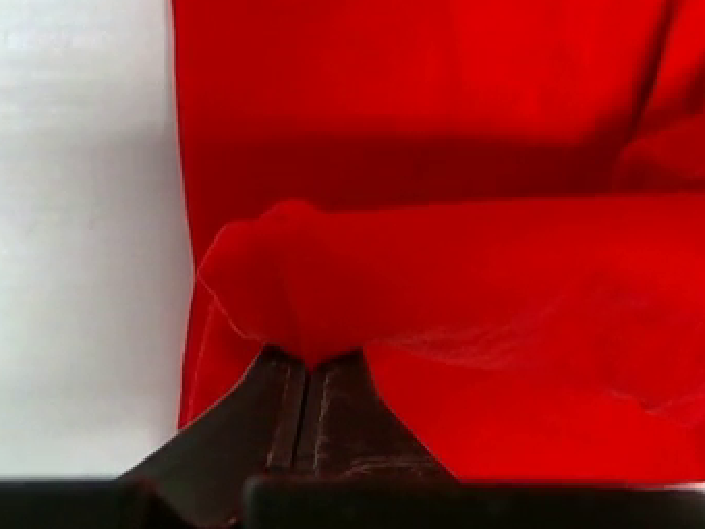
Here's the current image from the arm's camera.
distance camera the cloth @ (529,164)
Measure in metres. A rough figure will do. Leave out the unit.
0.22
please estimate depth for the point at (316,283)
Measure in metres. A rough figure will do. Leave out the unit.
0.15
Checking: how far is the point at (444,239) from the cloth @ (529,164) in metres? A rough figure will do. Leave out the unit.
0.07
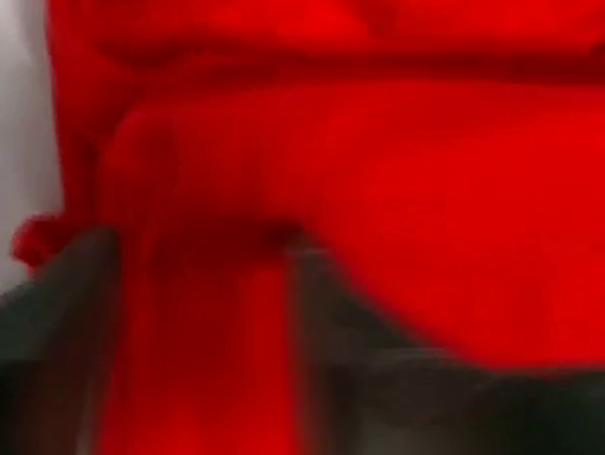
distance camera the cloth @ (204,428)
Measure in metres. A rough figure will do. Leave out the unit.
0.21
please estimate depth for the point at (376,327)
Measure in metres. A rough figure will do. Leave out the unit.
0.10
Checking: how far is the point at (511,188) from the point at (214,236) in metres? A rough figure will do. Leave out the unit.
0.08
